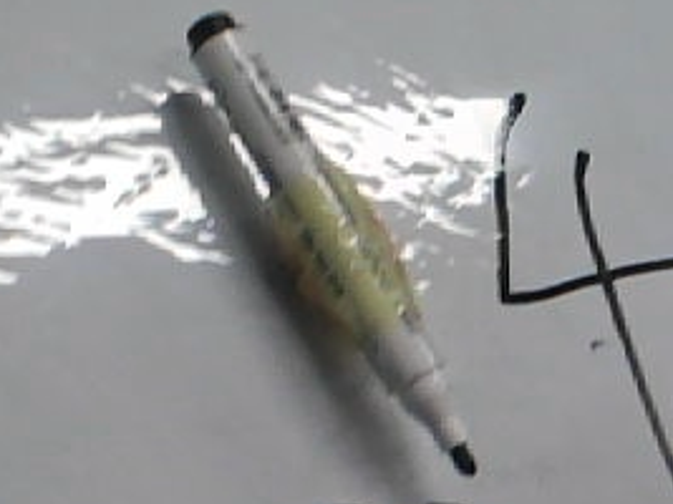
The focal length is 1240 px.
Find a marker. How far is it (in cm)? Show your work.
Position in the image: (351, 270)
Endpoints: (229, 15), (418, 419)
Apparent span = sqrt((418 - 229)**2 + (419 - 15)**2) = 446 px
Physical span ~ 10.8 cm
Depth = focal length * physical span / apparent span = 1240 * 10.8 / 446 = 30.0 cm
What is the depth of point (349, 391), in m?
0.303
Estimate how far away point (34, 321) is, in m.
0.284
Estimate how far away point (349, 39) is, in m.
0.342
